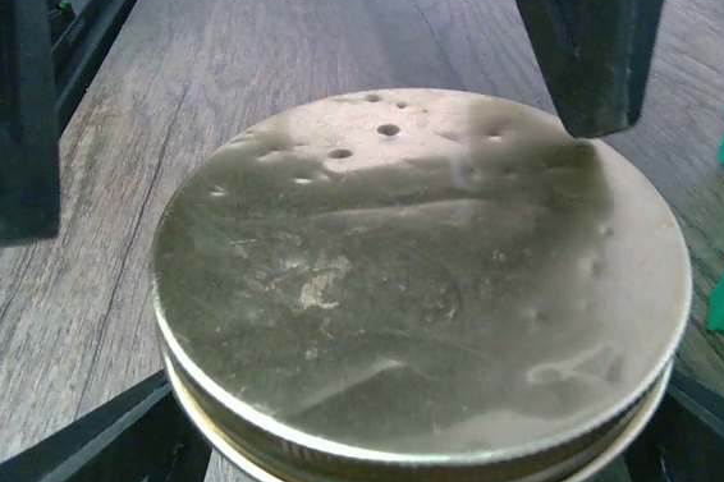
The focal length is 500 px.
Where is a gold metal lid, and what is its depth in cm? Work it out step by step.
Position in the image: (422, 293)
Endpoints: (155, 299), (688, 299)
Span in pixels = 688 - 155 = 533 px
Physical span ≈ 7.0 cm
Distance from the camera = focal length · physical span / span in pixels = 500 · 7.0 / 533 = 6.6 cm
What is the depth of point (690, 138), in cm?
22.2
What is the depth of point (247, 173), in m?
0.08
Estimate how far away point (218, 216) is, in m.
0.08
